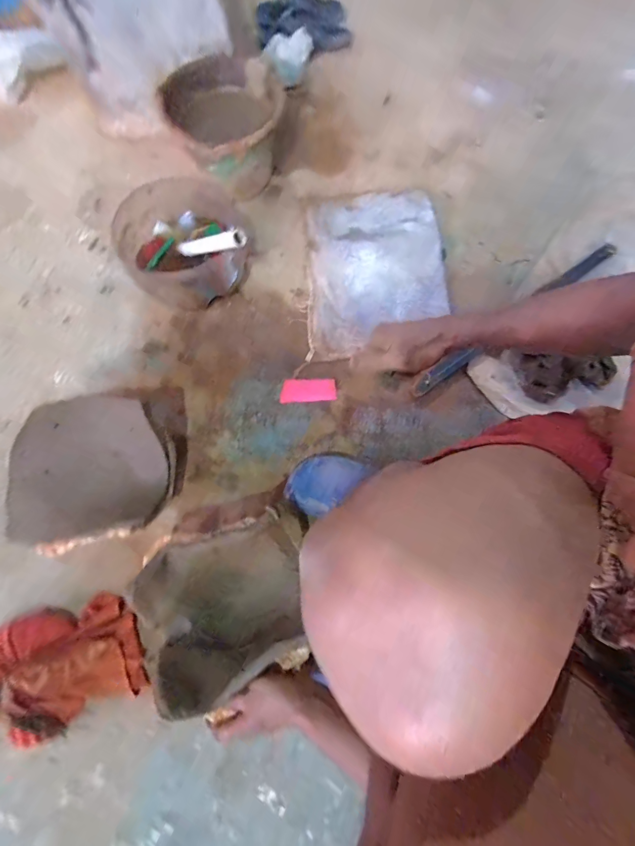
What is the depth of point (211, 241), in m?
0.637
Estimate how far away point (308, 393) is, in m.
0.681
